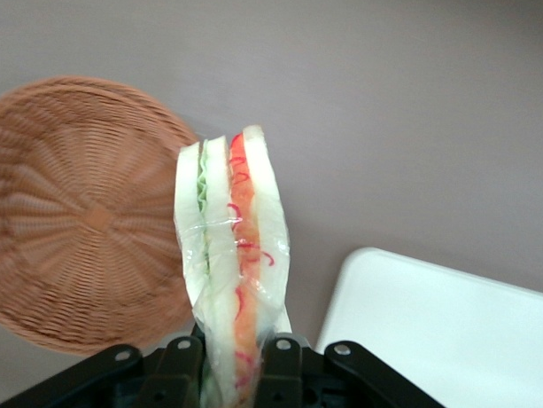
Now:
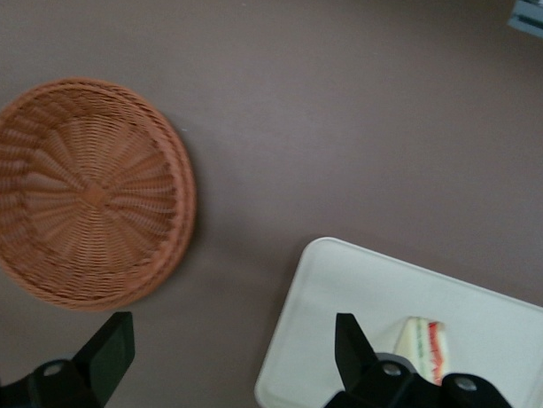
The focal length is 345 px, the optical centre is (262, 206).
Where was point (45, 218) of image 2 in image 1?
[37, 247]
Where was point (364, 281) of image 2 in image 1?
[410, 295]
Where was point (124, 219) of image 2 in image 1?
[135, 243]
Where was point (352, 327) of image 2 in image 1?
on the gripper
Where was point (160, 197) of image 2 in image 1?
hidden
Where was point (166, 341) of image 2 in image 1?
hidden
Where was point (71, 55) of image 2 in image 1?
[54, 46]
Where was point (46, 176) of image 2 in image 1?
[34, 196]
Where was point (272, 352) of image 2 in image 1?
hidden
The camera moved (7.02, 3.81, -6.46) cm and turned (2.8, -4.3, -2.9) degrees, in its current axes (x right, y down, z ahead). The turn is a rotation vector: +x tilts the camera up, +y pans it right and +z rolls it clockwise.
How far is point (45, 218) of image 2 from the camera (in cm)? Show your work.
Same point in image 1: (37, 247)
Lens distortion: small
Corrected for the turn = (37, 247) rotated by (-2.8, 4.3, 2.9) degrees = (69, 252)
Shift in y = 252 - 218 = 34 px
Pixels from centre = 252 - 206 = 46 px
Depth = (focal length * move down - pixels from centre * move ahead) / shift = (345 * 3.81 - 46 * (-6.46)) / 34 = (1314.45 - (-297.16)) / 34 = 1611.61 / 34 = 47.4 cm
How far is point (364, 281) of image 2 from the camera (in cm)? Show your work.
Same point in image 1: (410, 295)
Lens distortion: small
Corrected for the turn = (410, 295) rotated by (-2.8, 4.3, 2.9) degrees = (439, 325)
Shift in x = 439 - 364 = 75 px
Pixels from centre = 439 - 262 = 177 px
Depth = (focal length * move right - pixels from centre * move ahead) / shift = (345 * 7.02 - 177 * (-6.46)) / 75 = (2421.9 - (-1143.42)) / 75 = 3565.32 / 75 = 47.5 cm
